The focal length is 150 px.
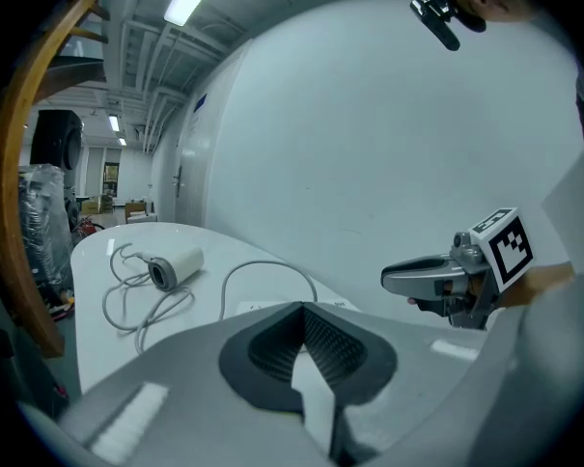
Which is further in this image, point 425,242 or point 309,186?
point 309,186

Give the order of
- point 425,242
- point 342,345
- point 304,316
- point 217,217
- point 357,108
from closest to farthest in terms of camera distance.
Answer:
1. point 342,345
2. point 304,316
3. point 425,242
4. point 357,108
5. point 217,217

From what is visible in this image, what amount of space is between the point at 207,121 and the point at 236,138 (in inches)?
22.07

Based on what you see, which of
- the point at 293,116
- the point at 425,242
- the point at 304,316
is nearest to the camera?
the point at 304,316

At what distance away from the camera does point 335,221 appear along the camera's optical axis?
378mm

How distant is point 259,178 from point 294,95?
341 millimetres

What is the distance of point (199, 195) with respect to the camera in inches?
35.42

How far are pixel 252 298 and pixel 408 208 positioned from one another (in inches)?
15.57

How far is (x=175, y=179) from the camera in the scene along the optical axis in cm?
126.9

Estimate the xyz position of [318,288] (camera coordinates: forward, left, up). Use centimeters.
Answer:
(36.8, -6.8, -14.4)

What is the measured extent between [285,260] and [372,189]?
0.343 metres

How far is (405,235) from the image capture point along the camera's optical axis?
280 millimetres

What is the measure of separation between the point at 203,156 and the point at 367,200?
105.7 centimetres

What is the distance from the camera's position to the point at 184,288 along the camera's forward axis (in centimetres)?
26.1

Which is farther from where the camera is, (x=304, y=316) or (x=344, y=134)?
(x=344, y=134)

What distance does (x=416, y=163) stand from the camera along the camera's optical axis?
0.247 m

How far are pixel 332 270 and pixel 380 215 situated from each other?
0.195m

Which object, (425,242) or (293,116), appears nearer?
(425,242)

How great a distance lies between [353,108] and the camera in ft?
1.006

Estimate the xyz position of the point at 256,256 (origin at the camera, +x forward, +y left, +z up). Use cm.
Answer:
(48.7, 12.1, -7.7)

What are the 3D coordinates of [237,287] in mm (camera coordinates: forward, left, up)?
(313, 123, -122)

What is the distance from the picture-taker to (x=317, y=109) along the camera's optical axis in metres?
0.367

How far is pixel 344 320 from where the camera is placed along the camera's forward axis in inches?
2.82
